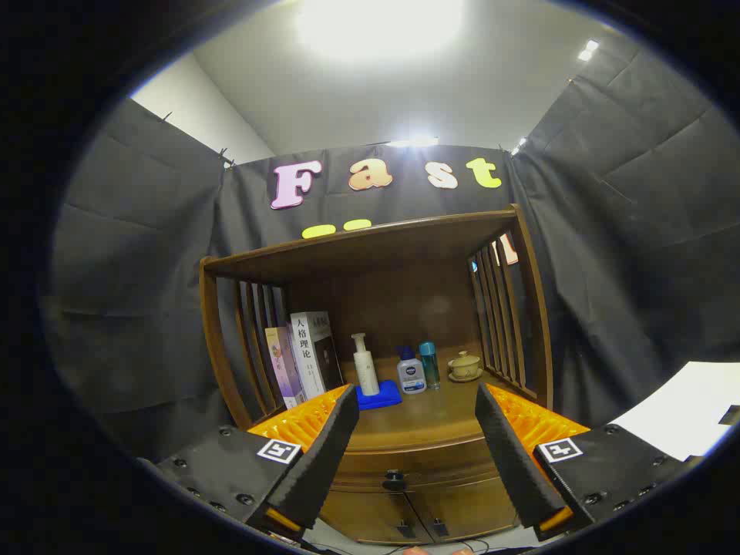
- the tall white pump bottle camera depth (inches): 22.1
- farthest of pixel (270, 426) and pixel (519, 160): pixel (519, 160)
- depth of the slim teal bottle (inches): 21.8
